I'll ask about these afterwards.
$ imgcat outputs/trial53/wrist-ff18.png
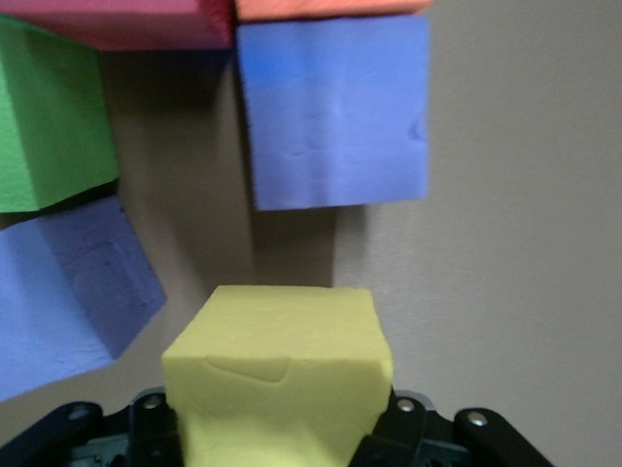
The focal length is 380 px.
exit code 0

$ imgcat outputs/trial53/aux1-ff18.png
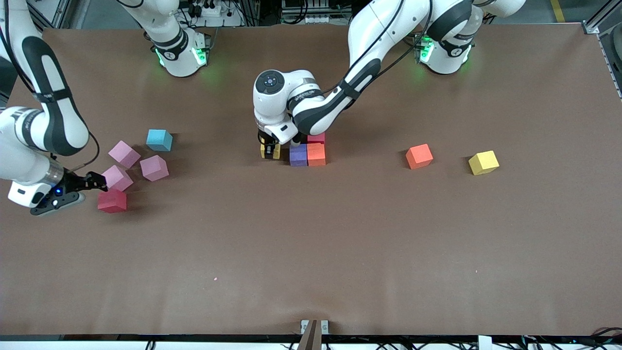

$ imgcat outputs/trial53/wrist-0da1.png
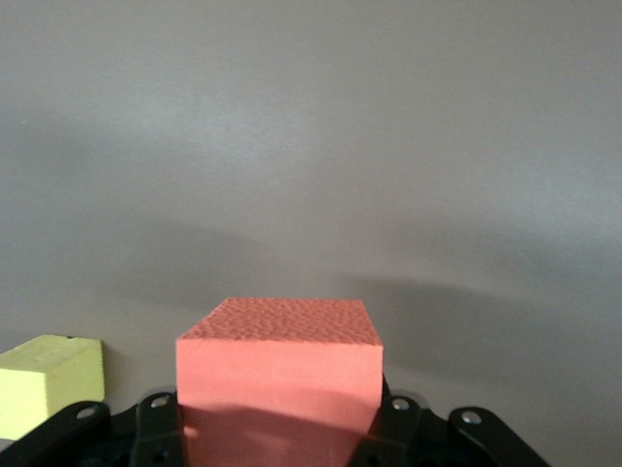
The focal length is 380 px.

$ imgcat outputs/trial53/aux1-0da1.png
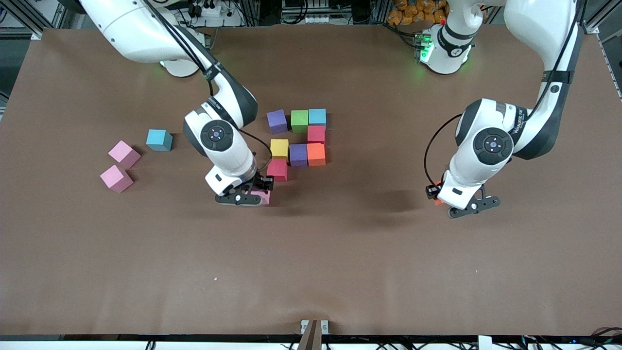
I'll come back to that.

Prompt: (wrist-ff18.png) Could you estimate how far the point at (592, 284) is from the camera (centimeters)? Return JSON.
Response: {"estimate_cm": 20.7}

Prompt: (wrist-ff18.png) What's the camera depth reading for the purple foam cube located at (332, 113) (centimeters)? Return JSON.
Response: {"estimate_cm": 12.2}

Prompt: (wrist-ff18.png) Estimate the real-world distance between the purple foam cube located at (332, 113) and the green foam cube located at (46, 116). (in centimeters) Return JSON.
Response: {"estimate_cm": 10.2}

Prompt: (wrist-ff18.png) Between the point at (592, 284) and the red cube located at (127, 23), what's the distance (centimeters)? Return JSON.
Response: {"estimate_cm": 25.1}

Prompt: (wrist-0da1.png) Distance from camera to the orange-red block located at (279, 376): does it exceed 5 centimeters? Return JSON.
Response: {"estimate": true}

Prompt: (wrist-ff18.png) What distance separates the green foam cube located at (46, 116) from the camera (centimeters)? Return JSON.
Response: {"estimate_cm": 13.3}

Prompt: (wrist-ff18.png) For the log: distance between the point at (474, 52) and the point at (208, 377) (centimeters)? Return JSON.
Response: {"estimate_cm": 17.4}

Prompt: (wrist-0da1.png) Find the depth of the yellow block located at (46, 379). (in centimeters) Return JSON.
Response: {"estimate_cm": 28.4}

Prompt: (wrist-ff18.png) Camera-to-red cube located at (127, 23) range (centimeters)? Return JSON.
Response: {"estimate_cm": 12.2}

